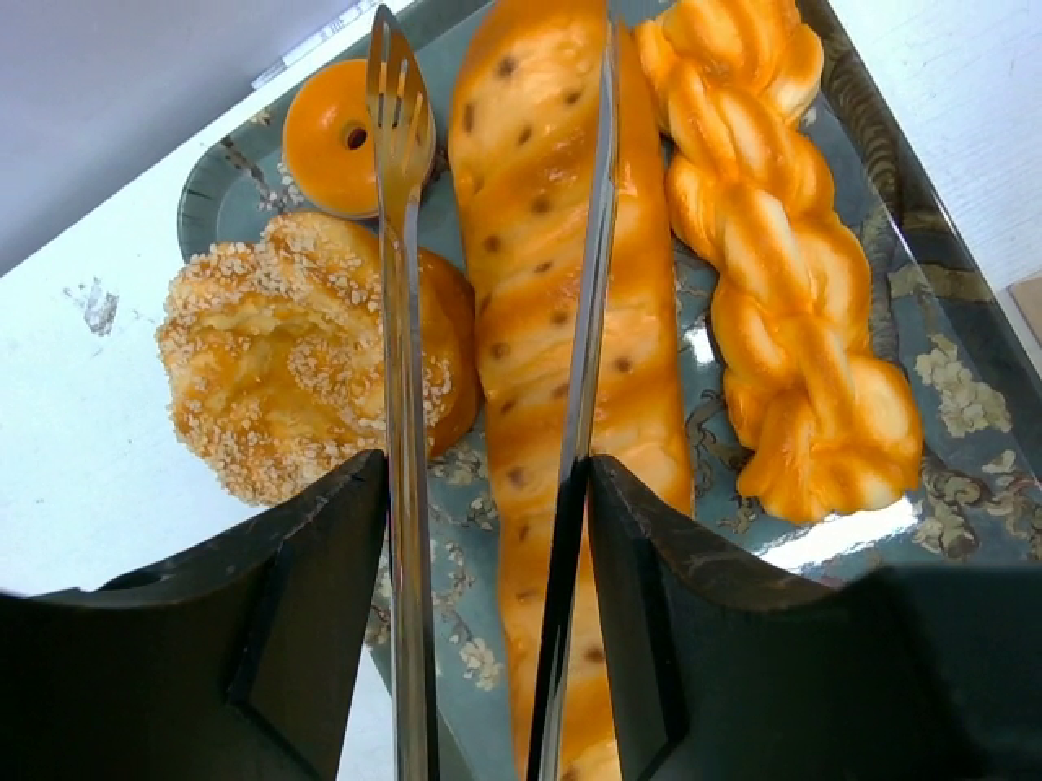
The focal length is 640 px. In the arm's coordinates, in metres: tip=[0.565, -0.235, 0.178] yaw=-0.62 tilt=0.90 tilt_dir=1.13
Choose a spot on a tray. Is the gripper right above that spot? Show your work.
Tray: at (938, 324)
Spot straight below the gripper: (552, 440)
Error right in the picture ~ 0.151 m
Error up in the picture ~ 0.048 m
Picture right, in the arm's axes = (cos(yaw), sin(yaw)) = (cos(-0.62), sin(-0.62)) = (0.814, -0.581)
Picture up, in the arm's axes = (-sin(yaw), cos(yaw)) = (0.581, 0.814)
Move = error right * picture right + error up * picture up = 0.151 * (0.814, -0.581) + 0.048 * (0.581, 0.814) = (0.151, -0.049) m
New position = tip + move = (0.565, -0.235) + (0.151, -0.049) = (0.716, -0.284) m
Distance to move = sqrt(0.151**2 + (-0.049)**2) = 0.159 m
Lined up (within 0.02 m)? 0.159 >= 0.02, so no
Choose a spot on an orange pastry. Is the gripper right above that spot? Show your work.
Orange pastry: at (328, 142)
Spot straight below the gripper: (552, 440)
Error right in the picture ~ -0.103 m
Error up in the picture ~ 0.129 m
Picture right, in the arm's axes = (cos(yaw), sin(yaw)) = (cos(-0.62), sin(-0.62)) = (0.814, -0.581)
Picture up, in the arm's axes = (-sin(yaw), cos(yaw)) = (0.581, 0.814)
Move = error right * picture right + error up * picture up = -0.103 * (0.814, -0.581) + 0.129 * (0.581, 0.814) = (-0.009, 0.165) m
New position = tip + move = (0.565, -0.235) + (-0.009, 0.165) = (0.556, -0.070) m
Distance to move = sqrt((-0.009)**2 + 0.165**2) = 0.165 m
Lined up (within 0.02 m)? 0.165 >= 0.02, so no
